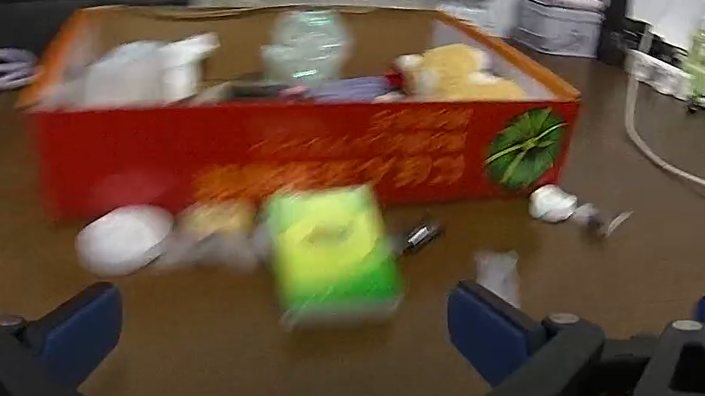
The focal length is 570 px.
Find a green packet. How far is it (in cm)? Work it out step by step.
Pixel: (333, 258)
Edge pixels: (272, 264), (389, 245)
Span in the image = sqrt((389 - 272)**2 + (264 - 245)**2) = 119 px
Actual span ~ 5.4 cm
Distance from the camera = focal length * actual span / span in the image = 570 * 5.4 / 119 = 25.9 cm
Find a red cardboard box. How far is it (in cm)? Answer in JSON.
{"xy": [173, 158], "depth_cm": 29.3}
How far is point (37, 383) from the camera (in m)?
0.07
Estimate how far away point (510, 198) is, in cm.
35.4
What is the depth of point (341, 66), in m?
0.53
